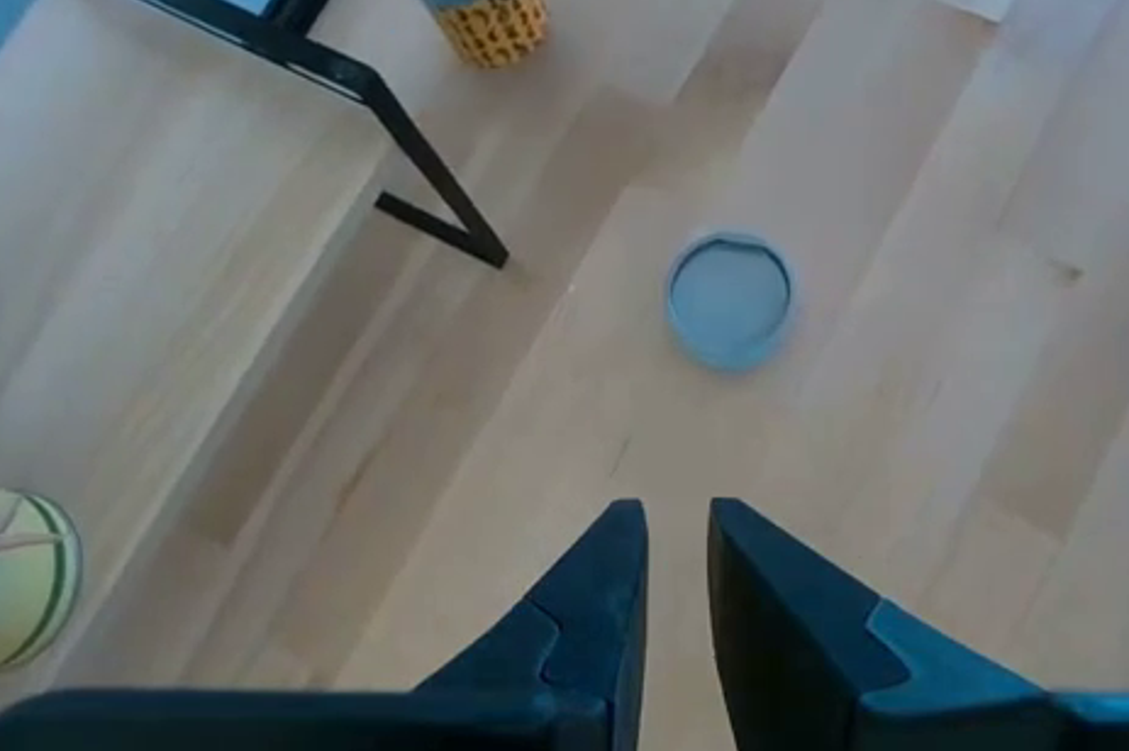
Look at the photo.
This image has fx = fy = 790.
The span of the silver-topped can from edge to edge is 6.2 cm.
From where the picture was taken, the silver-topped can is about 40.1 cm away.
